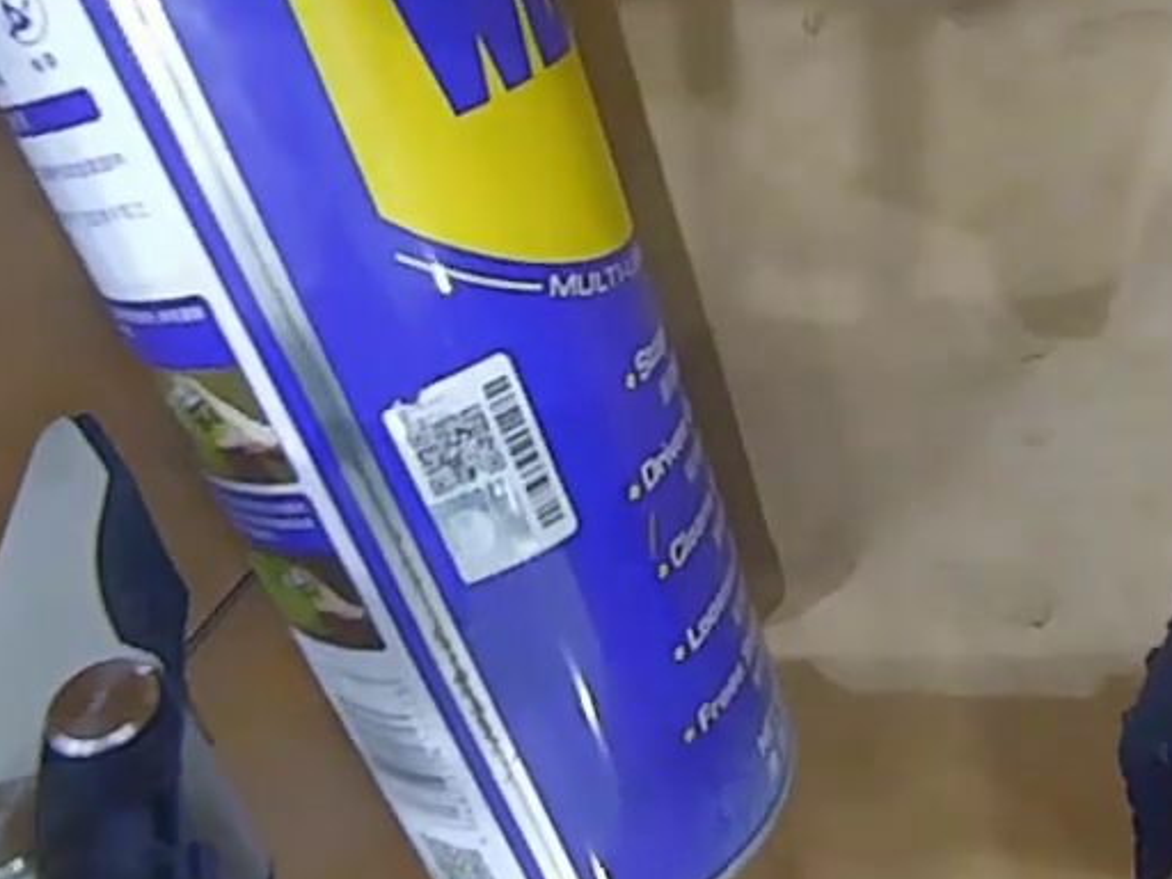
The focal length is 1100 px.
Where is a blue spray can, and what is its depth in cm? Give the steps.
Pixel: (362, 278)
Edges: (87, 270), (568, 30)
Span in pixels = √((568 − 87)² + (270 − 30)²) = 538 px
Physical span ≈ 5.8 cm
Distance = focal length × physical span / span in pixels = 1100 × 5.8 / 538 = 11.9 cm
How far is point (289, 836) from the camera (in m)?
0.16
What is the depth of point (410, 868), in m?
0.18
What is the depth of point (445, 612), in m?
0.13
